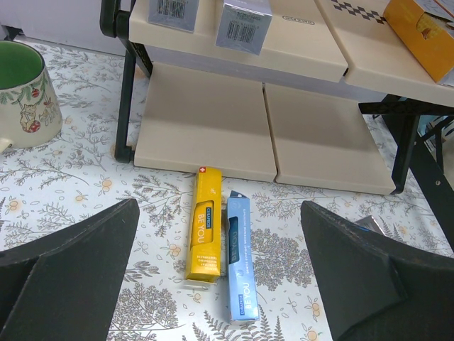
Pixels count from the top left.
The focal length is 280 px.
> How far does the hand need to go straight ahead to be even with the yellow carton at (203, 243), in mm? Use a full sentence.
For the fingertips to be even with the yellow carton at (203, 243), the arm must advance 79 millimetres.
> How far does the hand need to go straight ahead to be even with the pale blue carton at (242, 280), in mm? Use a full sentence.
For the fingertips to be even with the pale blue carton at (242, 280), the arm must advance 33 millimetres.
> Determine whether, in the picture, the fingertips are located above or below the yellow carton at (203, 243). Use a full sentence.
The fingertips appear above the yellow carton at (203, 243) in the picture.
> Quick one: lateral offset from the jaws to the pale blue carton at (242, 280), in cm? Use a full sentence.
The left/right gap between the gripper fingers and the pale blue carton at (242, 280) measures 2.6 centimetres right.
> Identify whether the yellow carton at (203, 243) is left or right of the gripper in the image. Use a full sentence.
Relative to the gripper, the yellow carton at (203, 243) is on the left.
